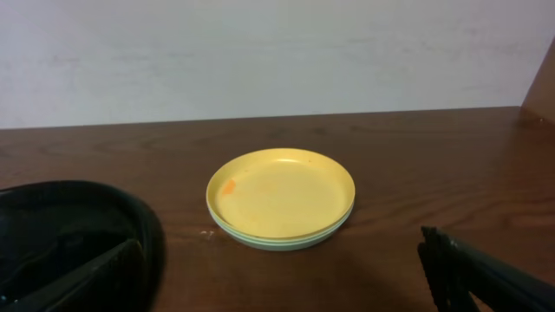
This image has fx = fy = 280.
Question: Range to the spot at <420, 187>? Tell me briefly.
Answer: From the lens, the spot at <420, 187> is about 38.5 centimeters away.

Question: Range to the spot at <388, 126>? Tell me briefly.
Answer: From the lens, the spot at <388, 126> is about 55.0 centimeters away.

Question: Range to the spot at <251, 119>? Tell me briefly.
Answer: From the lens, the spot at <251, 119> is about 60.3 centimeters away.

